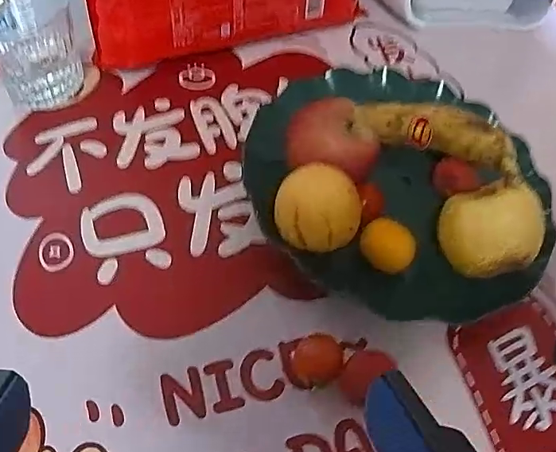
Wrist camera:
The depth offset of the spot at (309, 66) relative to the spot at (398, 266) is 15.7 centimetres.
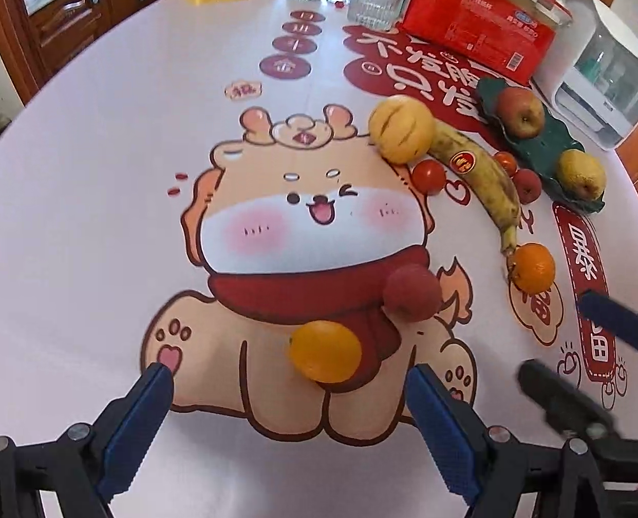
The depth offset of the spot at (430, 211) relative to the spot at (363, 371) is 6.5 centimetres.
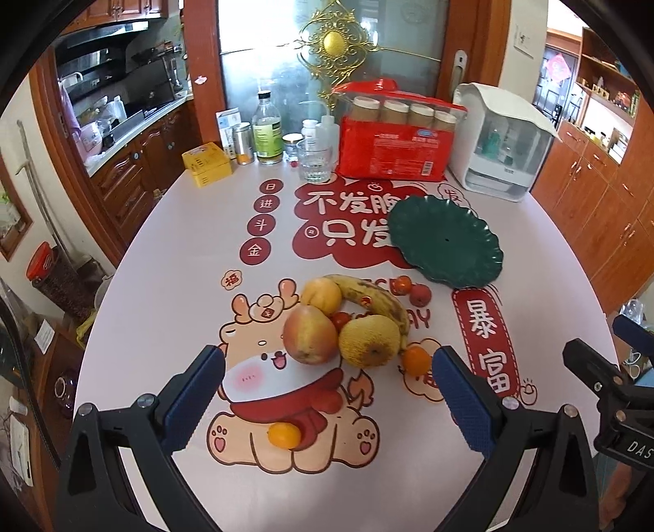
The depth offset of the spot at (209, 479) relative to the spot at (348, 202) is -30.4 centimetres.
